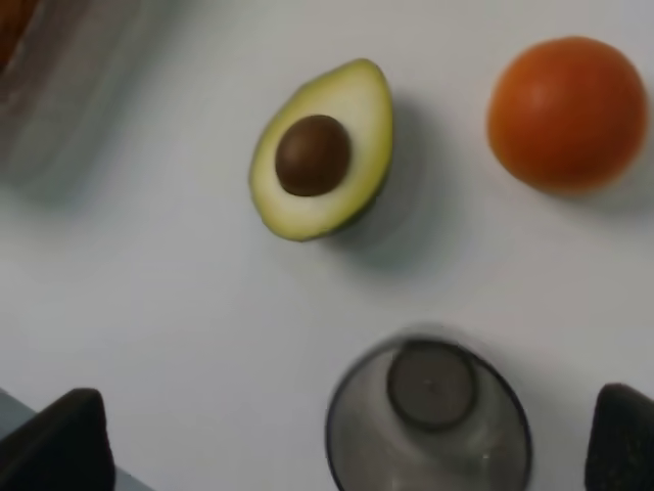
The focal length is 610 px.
From the camera's point of view, which is nearer: the spot at pixel (74, 113) or the spot at pixel (625, 104)?
(1) the spot at pixel (74, 113) (2) the spot at pixel (625, 104)
Answer: 2
Depth-wise, which is further back, the spot at pixel (335, 214) or the spot at pixel (50, 235)?
(1) the spot at pixel (50, 235) (2) the spot at pixel (335, 214)
Answer: 1
Does the spot at pixel (299, 205) appear closer to the camera than the spot at pixel (279, 100) in this picture?
(1) Yes (2) No
Answer: 1
So how far away from us is the spot at pixel (606, 292) in this picture?
(1) 52 cm (2) 29 cm
Answer: 2
How distant is the spot at pixel (74, 113) from the spot at pixel (606, 292)?
(1) 19 cm (2) 70 cm (3) 45 cm (4) 29 cm
Answer: 4
